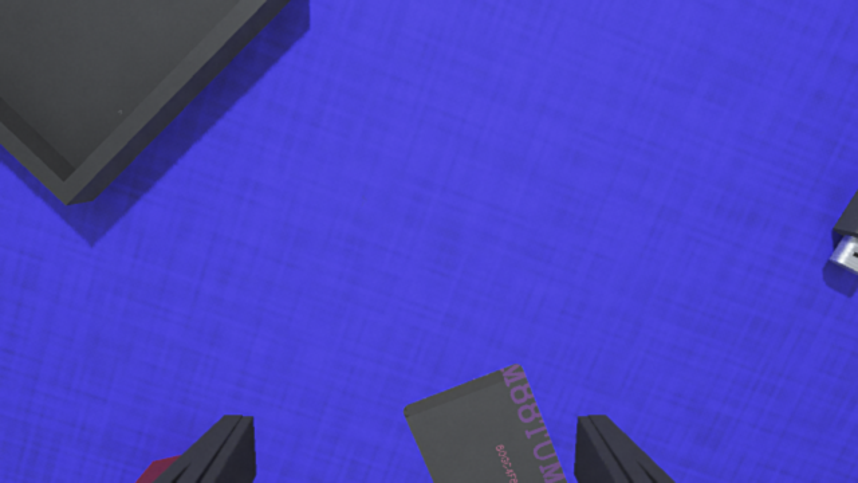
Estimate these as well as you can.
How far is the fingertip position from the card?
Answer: Around 0.121 m.
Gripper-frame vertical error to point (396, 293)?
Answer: Up: 0.004 m.
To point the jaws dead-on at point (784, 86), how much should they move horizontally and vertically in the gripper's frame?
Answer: Right: 0.142 m / up: 0.085 m.
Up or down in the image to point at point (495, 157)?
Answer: Up.
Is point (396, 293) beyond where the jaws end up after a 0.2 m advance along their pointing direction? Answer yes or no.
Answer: No.
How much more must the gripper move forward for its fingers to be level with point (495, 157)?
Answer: Around 0.105 m.
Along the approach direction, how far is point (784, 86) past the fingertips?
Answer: Around 0.105 m.
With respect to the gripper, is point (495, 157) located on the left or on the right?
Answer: Right.
